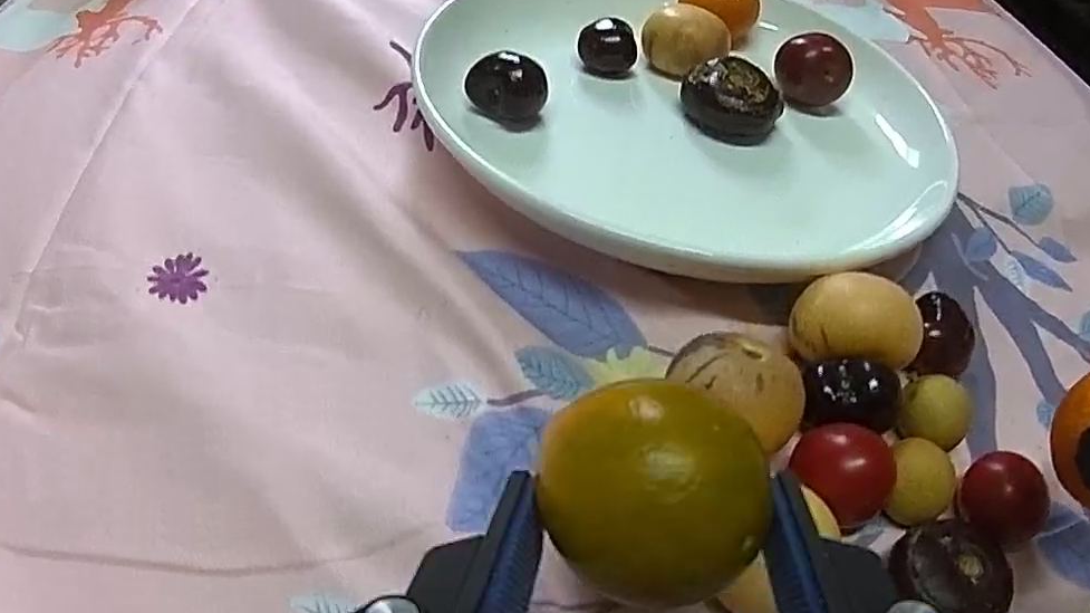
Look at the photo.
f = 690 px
What's the z-distance of the green-yellow citrus fruit at (652, 507) from the camera? Approx. 0.100 metres.
Would a ruler show the green-yellow citrus fruit at (652, 507) as wider than 0.02 metres? Reply YES or NO. YES.
